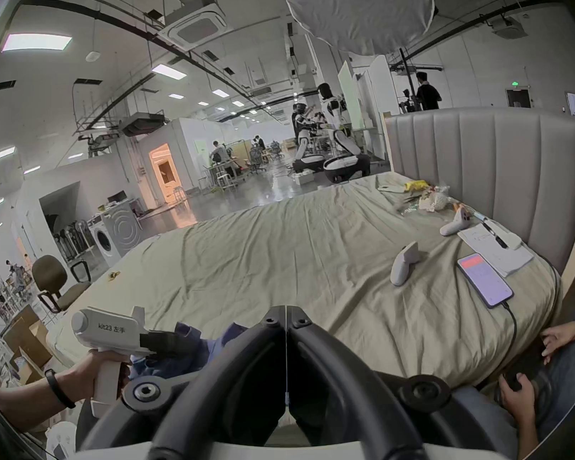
Q1. Compute the depth of the white controller located at column 403, row 262 in camera coordinates. I need it in meters. Round it.
A1. 0.4 meters

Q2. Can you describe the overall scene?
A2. A bed with a wrinkled olive-green sheet and a grey padded headboard stands in a large, bright indoor space with a high ceiling. A phone, papers and a few small items lie on the bed, while a hand on the left holds a white device. Robots, people and a front-loading washing machine can be seen in the background.

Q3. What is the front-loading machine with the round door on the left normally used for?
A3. It is normally used for washing clothes.

Q4. distance between the white controller located at column 403, row 262 and the spot at pixel column 149, row 198? I need it in meters. Round it.
A4. 8.8 meters

Q5. Could you estimate how much farther the spot at pixel column 335, row 88 is from the camera than the spot at pixel column 184, row 268? I need it in meters. Round it.
A5. 4.2 meters

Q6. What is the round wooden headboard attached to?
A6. The headboard is grey and padded, not round wood.

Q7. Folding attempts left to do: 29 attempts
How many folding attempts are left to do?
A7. There are 29 attempts left to do.

